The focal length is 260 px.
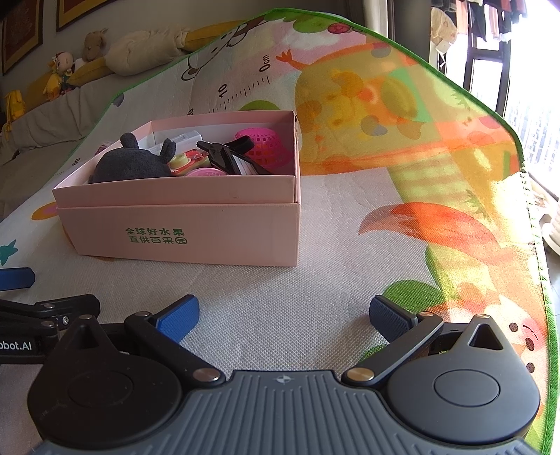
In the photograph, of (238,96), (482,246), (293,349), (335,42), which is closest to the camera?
(293,349)

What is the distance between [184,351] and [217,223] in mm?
100

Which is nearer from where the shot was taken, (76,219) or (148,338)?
(148,338)

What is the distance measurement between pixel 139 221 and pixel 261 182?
8.9 cm

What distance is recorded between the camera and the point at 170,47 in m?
0.77

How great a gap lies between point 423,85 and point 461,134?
10.0 centimetres

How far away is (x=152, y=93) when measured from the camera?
0.57m

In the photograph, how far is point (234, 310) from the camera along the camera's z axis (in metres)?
0.15

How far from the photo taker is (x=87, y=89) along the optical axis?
0.89 m

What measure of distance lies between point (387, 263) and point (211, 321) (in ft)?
0.43

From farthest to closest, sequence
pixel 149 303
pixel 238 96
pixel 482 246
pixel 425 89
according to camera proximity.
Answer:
pixel 238 96
pixel 425 89
pixel 482 246
pixel 149 303

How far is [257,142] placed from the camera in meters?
0.25

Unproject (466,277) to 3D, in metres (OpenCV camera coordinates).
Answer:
(0.143, 0.032, 0.167)

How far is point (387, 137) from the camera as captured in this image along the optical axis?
320 millimetres

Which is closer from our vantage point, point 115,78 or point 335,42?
point 335,42

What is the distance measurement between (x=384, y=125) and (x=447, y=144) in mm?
95

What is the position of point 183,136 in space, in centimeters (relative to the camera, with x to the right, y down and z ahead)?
(-11.3, -11.3, 26.3)

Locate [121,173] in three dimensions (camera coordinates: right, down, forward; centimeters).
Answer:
(-12.9, -5.1, 17.4)

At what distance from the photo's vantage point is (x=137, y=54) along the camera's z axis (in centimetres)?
76.4

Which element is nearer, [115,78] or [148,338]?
[148,338]

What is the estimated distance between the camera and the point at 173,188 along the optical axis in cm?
14.5

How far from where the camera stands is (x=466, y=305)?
14.7 centimetres

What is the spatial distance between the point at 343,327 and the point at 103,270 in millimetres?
186
